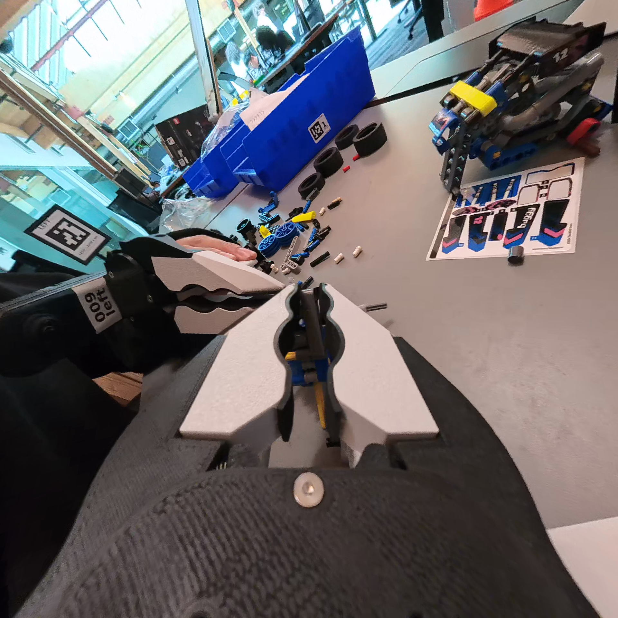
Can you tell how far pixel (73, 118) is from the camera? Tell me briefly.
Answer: From the viewpoint of this photo, pixel (73, 118) is 4.46 m away.
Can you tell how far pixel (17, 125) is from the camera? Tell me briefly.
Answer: From the viewpoint of this photo, pixel (17, 125) is 4.43 m away.
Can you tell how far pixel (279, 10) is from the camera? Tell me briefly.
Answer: From the viewpoint of this photo, pixel (279, 10) is 3.88 m away.
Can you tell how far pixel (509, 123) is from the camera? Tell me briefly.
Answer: From the viewpoint of this photo, pixel (509, 123) is 0.17 m away.
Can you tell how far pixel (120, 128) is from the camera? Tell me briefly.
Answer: From the viewpoint of this photo, pixel (120, 128) is 4.85 m away.
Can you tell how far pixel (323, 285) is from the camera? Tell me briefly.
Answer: From the viewpoint of this photo, pixel (323, 285) is 0.13 m away.
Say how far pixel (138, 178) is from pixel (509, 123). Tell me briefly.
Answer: Measured point to point, pixel (138, 178) and pixel (509, 123) are 3.96 m apart.
